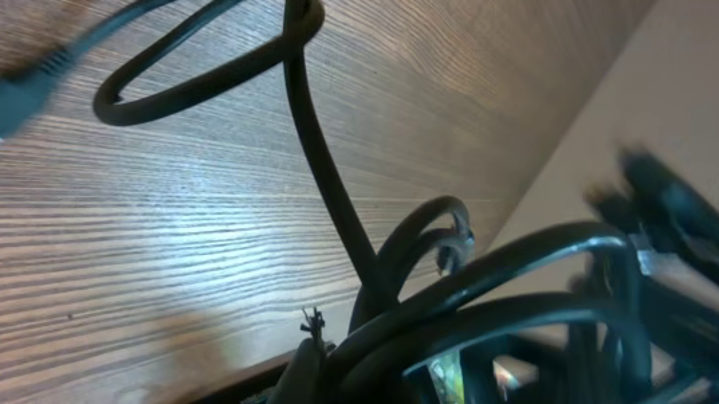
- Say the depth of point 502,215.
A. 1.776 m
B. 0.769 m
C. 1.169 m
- B
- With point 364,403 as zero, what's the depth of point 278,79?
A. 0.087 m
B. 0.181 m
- B
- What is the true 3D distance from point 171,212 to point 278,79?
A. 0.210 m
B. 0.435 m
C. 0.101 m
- C
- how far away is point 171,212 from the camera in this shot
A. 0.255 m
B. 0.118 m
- A
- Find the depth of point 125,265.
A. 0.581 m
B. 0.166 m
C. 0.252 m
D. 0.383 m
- C
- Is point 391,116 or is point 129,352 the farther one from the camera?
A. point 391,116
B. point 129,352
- A
